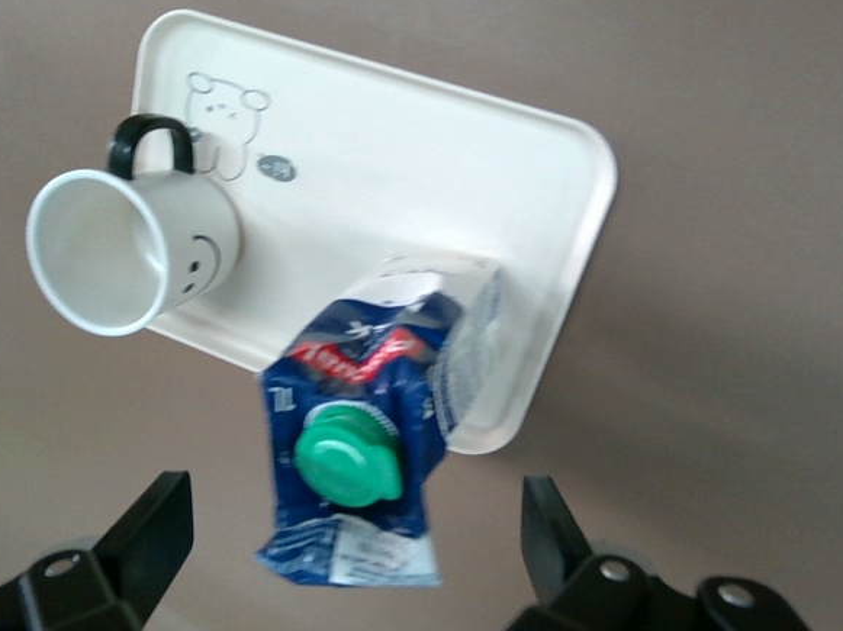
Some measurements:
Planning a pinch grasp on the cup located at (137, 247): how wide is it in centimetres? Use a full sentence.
To grasp the cup located at (137, 247), the gripper must open about 12 centimeters.

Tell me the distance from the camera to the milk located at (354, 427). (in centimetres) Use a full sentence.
The estimated depth of the milk located at (354, 427) from the camera is 17 centimeters.

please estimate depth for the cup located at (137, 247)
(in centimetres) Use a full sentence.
In camera coordinates, the cup located at (137, 247) has a depth of 38 centimeters.

